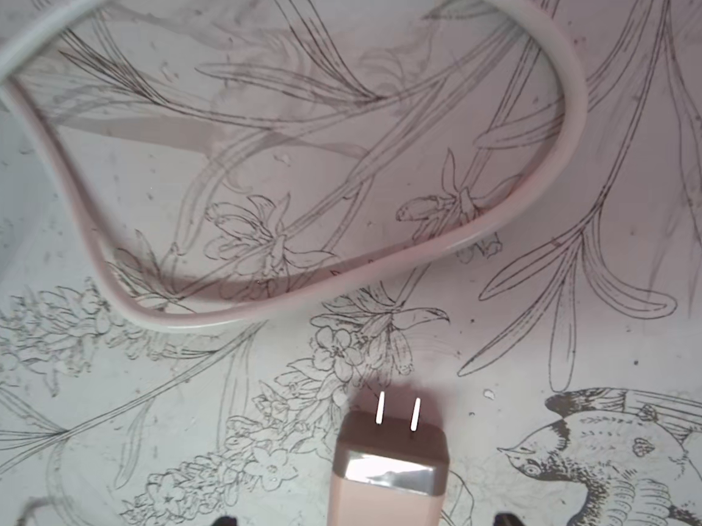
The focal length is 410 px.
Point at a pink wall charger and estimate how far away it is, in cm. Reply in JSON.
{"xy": [387, 497], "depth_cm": 14.4}
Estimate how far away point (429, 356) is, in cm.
16.4
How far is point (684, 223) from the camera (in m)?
0.148
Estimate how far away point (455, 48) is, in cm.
14.7
